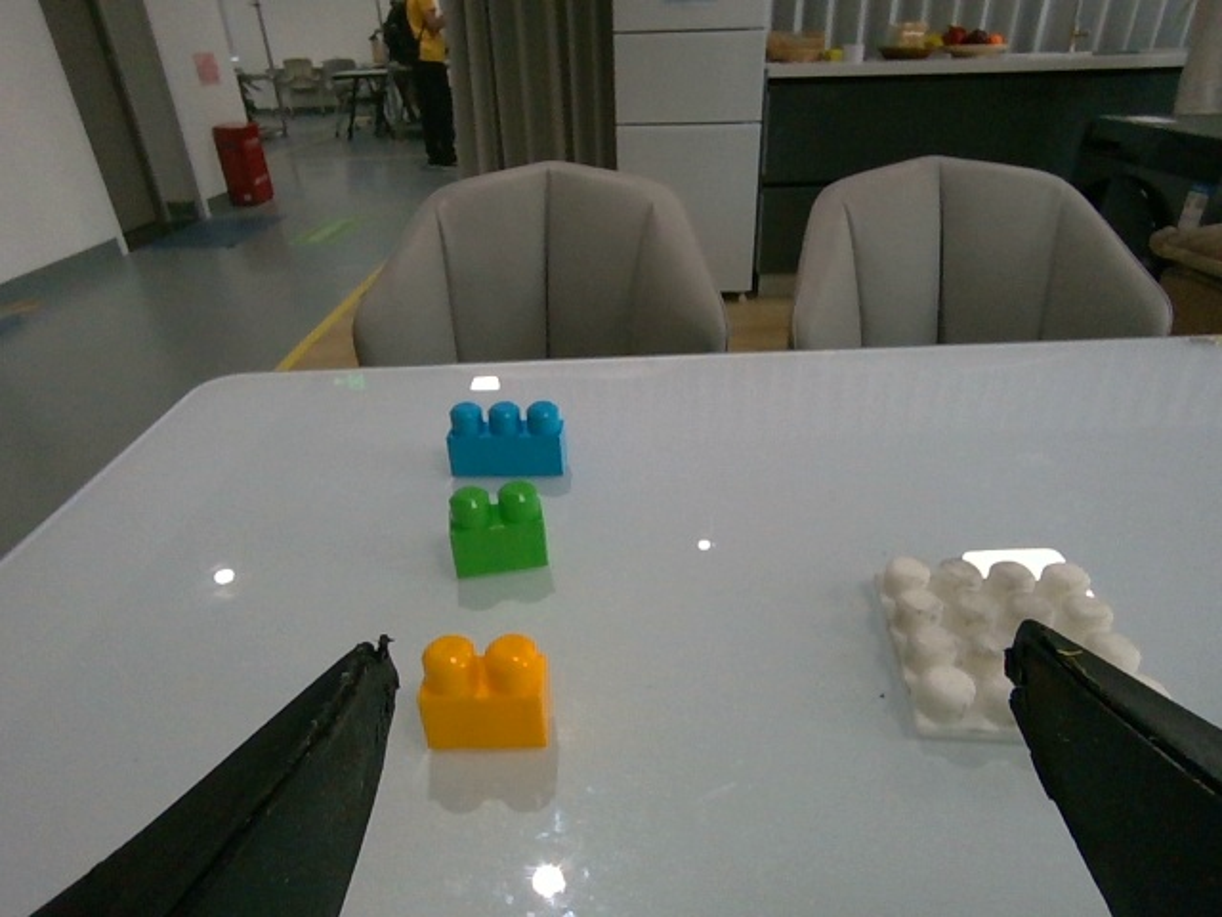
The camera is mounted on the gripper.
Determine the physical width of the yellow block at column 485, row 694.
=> approx. 6.5 centimetres
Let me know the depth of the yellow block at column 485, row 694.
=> approx. 37.6 centimetres
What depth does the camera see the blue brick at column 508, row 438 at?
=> approx. 61.7 centimetres
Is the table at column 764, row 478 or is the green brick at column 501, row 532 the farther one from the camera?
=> the table
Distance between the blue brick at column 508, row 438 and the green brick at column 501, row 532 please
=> approx. 12.5 centimetres
